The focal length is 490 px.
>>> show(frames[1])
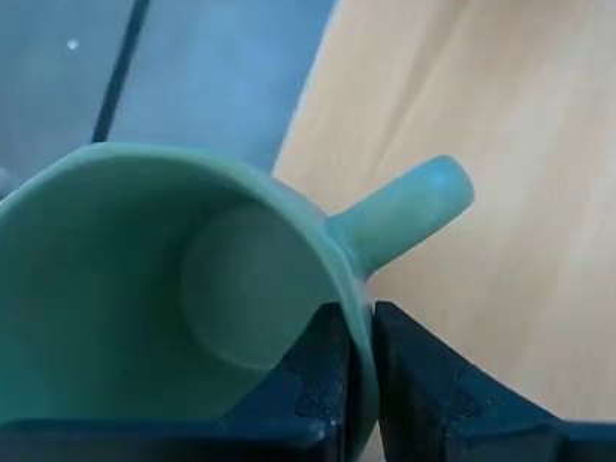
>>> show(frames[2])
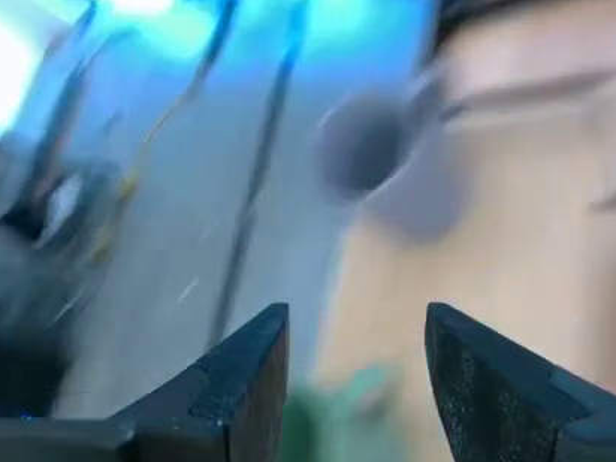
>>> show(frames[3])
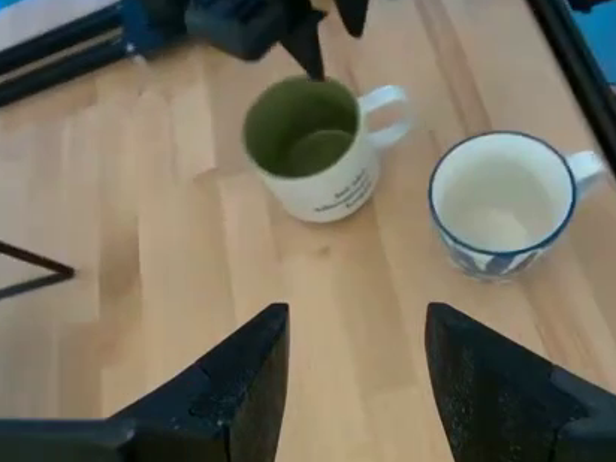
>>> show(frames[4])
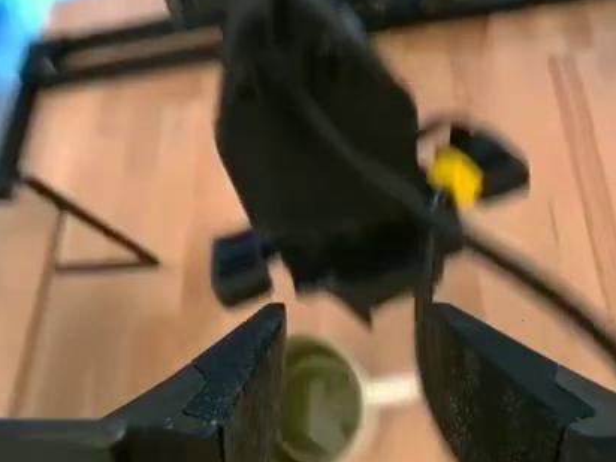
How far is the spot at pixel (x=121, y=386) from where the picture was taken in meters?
0.455
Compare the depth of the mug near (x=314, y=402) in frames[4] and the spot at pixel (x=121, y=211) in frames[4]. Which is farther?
spot at pixel (x=121, y=211) in frames[4]
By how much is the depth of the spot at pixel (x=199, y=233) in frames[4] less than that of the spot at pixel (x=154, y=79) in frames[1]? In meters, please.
1.145
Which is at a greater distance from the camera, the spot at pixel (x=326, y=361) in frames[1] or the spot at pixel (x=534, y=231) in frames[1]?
spot at pixel (x=534, y=231) in frames[1]
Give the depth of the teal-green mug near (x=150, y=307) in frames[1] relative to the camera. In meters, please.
0.151
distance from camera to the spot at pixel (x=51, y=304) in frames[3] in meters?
0.494
